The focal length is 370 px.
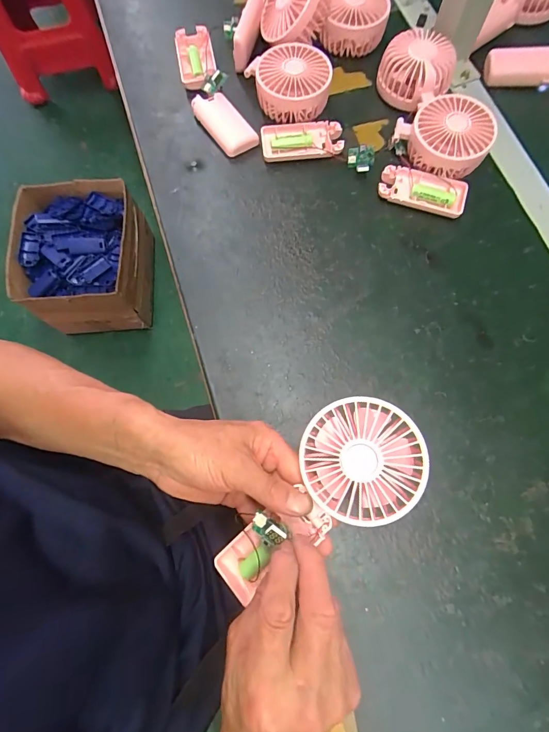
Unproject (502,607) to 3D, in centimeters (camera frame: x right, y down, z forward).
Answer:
(19.1, 20.2, 30.9)

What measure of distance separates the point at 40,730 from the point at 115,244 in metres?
0.988

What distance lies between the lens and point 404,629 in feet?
1.001

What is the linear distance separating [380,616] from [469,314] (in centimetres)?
29.7

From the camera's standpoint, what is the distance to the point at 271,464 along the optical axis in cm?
29.2

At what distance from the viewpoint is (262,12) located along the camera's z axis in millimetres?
462

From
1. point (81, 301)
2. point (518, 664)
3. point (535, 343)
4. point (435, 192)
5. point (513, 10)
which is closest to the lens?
point (518, 664)

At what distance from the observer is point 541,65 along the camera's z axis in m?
0.474

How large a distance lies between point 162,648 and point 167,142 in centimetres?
53.6

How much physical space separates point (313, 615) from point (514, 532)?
0.219m

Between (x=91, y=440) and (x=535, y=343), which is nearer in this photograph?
(x=91, y=440)

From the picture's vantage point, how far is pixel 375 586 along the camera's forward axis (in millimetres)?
314

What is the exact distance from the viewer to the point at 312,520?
10.86 inches

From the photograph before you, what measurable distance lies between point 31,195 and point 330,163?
3.083ft

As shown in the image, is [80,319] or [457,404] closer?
[457,404]

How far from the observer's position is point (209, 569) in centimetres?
37.8

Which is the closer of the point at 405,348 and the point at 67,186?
the point at 405,348

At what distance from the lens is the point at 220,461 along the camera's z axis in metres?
0.268

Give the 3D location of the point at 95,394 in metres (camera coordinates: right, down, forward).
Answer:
(-0.151, 0.024, 0.310)

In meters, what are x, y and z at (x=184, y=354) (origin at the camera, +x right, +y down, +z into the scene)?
(-0.282, -0.037, 1.163)

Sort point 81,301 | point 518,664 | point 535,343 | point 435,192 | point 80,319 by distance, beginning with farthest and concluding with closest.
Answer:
1. point 80,319
2. point 81,301
3. point 435,192
4. point 535,343
5. point 518,664

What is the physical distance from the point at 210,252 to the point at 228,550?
29.8 cm

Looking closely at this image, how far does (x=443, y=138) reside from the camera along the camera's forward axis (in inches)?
15.80
